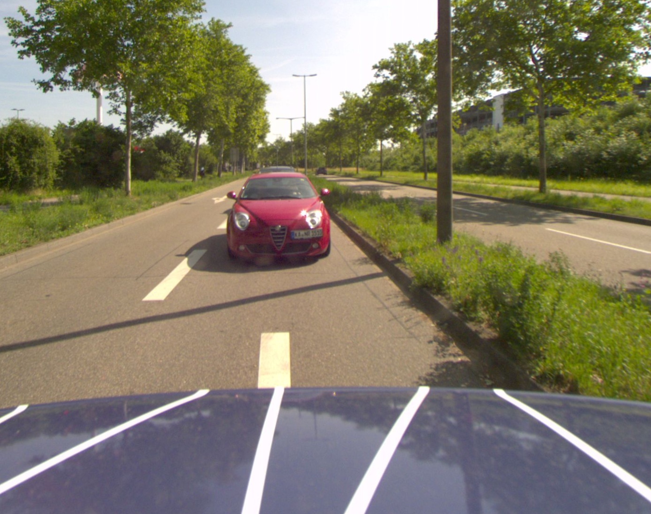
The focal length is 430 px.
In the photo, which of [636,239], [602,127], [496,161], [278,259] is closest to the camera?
[278,259]

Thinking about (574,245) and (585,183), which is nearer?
(574,245)

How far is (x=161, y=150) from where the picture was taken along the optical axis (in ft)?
168

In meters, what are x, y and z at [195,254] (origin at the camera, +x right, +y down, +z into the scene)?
(-2.58, -0.04, 8.22)

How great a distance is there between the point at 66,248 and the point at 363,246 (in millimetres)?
6168

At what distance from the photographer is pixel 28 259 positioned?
289 inches

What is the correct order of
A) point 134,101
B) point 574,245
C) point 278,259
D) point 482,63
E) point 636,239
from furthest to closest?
1. point 134,101
2. point 482,63
3. point 636,239
4. point 574,245
5. point 278,259

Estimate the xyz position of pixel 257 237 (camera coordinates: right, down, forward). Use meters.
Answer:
(-1.07, -0.30, 6.48)

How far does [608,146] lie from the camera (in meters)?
31.1

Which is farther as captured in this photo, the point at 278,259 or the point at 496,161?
the point at 496,161

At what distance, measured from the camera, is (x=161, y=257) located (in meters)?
7.95

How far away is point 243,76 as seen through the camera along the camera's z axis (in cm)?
2914

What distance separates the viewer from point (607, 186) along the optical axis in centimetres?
2587

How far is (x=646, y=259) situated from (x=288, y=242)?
262 inches

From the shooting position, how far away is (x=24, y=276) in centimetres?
667

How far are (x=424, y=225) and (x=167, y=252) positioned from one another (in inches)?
222

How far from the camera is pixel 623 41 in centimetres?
1398

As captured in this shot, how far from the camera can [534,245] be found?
32.0ft

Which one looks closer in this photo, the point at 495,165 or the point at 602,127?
the point at 602,127

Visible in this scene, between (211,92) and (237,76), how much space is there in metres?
3.83

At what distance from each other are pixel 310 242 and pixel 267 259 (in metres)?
0.73

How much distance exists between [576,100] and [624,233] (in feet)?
36.2

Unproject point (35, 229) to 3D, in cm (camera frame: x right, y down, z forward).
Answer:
(-700, -60, 962)
